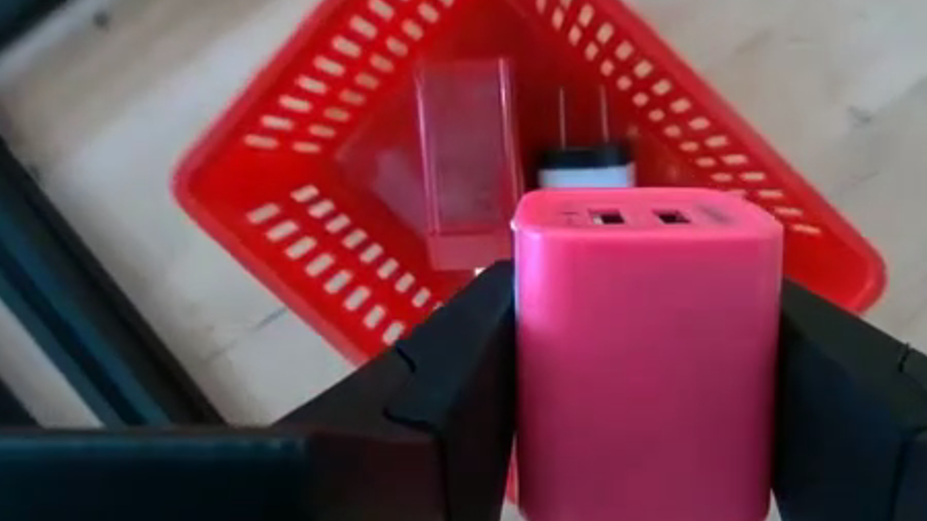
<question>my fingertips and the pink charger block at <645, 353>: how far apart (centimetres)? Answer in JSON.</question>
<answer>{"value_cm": 3.0}</answer>
